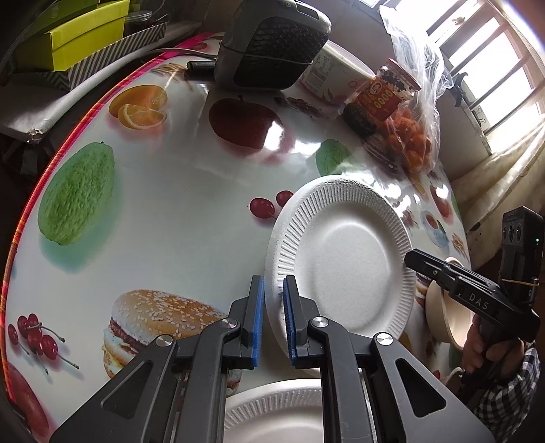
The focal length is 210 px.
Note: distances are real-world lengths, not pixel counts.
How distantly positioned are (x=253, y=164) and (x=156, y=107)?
0.119 meters

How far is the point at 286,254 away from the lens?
0.437ft

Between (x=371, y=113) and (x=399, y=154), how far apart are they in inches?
4.03

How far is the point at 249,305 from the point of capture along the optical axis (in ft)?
0.294

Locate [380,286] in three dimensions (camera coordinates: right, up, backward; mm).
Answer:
(98, -52, -165)

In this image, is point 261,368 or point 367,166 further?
point 367,166

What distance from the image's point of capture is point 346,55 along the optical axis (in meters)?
0.229

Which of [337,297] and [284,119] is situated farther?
[284,119]

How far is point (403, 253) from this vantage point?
180 millimetres

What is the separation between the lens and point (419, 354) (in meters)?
0.179

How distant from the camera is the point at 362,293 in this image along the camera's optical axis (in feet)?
0.509

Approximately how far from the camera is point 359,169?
0.807 feet

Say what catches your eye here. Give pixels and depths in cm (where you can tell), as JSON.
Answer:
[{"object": "smaller white plate", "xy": [276, 412]}, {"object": "large white ribbed paper plate", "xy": [347, 258], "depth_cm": 15.9}]

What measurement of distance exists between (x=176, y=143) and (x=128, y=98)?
0.094 meters

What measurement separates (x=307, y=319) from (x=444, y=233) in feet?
1.322

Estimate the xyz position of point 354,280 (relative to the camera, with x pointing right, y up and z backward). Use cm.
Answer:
(6.7, -4.2, -15.6)

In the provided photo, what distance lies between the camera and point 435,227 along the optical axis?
302mm

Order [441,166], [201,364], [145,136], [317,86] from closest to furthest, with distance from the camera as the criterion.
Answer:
1. [201,364]
2. [145,136]
3. [317,86]
4. [441,166]
